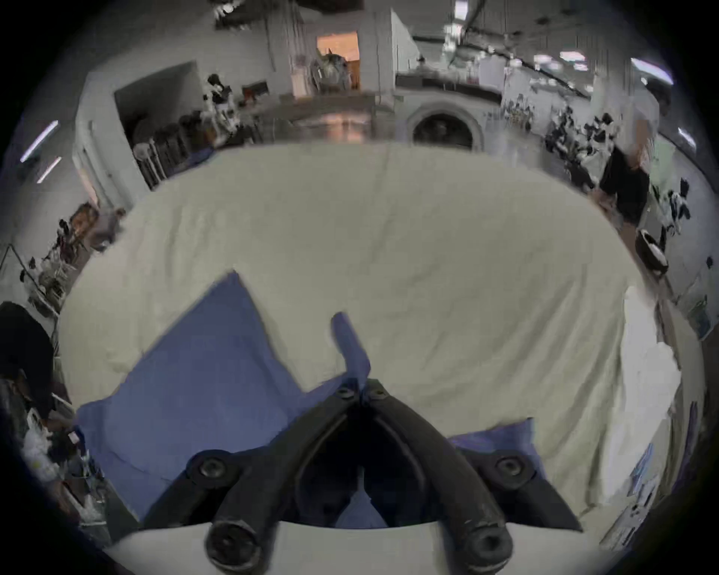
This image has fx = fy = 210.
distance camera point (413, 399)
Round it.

19 centimetres.

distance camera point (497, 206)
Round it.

37 centimetres.

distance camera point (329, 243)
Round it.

32 centimetres.

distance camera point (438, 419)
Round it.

17 centimetres.

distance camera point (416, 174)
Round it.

46 centimetres.

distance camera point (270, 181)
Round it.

49 centimetres.

